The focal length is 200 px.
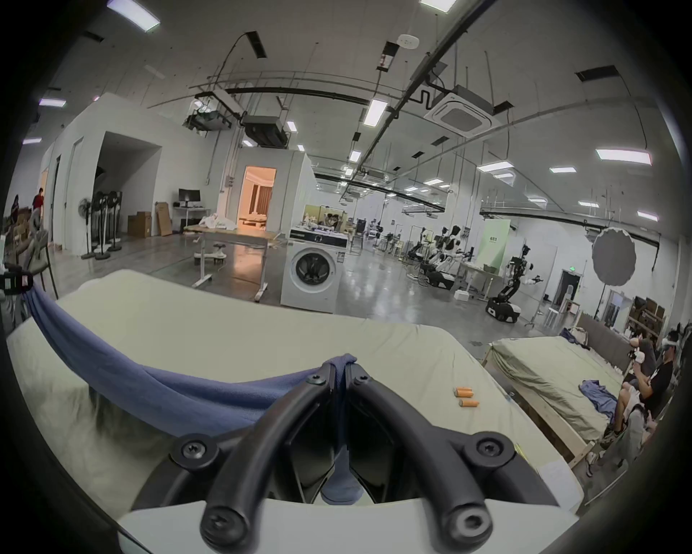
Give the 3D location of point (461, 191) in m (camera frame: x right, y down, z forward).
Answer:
(3.922, -2.929, 5.856)

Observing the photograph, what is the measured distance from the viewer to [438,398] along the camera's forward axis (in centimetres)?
52.3

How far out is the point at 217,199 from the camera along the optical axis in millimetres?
5205

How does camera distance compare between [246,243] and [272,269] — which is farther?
[272,269]

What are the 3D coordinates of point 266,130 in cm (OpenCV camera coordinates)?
(-220.5, -404.9, 442.8)

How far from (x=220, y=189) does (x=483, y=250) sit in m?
7.800

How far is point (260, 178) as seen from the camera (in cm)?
630.6

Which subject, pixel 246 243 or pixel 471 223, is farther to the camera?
pixel 471 223

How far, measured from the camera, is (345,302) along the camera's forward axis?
2635 millimetres

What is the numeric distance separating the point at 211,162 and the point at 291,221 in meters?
3.396

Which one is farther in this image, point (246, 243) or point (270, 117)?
point (270, 117)

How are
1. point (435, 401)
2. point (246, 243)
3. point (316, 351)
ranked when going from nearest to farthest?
point (435, 401) → point (316, 351) → point (246, 243)

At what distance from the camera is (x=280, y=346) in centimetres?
63.8

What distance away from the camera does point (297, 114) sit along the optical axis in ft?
20.862

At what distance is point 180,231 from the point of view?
4.418 m

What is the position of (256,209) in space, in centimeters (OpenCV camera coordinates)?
(-325.1, -246.6, 665.3)

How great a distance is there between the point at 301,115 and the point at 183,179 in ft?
17.269

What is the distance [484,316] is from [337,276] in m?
2.927

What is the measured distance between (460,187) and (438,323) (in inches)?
219.10

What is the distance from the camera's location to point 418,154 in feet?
26.577

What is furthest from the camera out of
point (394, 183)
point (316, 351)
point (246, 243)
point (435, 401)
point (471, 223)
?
point (394, 183)

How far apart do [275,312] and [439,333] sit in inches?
32.27

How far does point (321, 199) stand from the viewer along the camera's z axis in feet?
25.172
